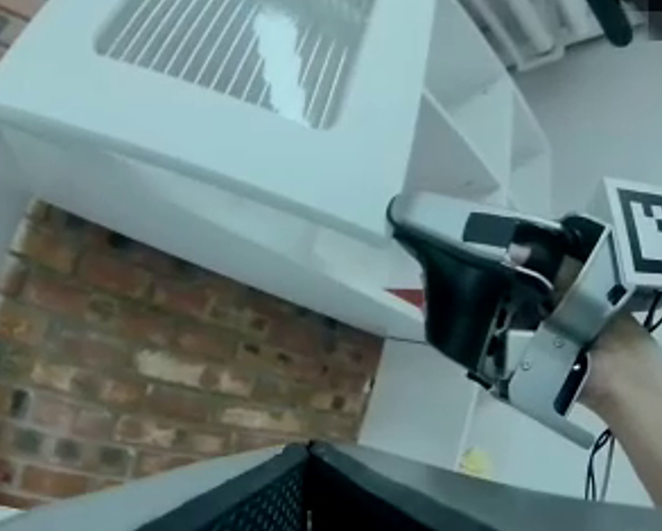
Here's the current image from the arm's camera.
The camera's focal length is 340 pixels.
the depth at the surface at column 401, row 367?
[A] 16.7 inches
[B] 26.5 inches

[B] 26.5 inches

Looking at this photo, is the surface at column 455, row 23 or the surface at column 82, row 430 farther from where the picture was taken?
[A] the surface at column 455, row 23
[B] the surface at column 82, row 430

[A] the surface at column 455, row 23

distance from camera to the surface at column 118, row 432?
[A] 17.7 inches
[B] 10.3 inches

[A] 17.7 inches

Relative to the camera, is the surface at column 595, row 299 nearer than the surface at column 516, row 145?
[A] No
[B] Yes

[B] Yes

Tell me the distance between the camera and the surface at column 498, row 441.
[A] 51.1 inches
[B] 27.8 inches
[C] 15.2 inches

[B] 27.8 inches

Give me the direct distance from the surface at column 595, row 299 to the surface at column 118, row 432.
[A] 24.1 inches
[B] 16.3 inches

[A] 24.1 inches

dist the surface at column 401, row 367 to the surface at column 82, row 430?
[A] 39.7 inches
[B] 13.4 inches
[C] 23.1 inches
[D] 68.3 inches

[C] 23.1 inches

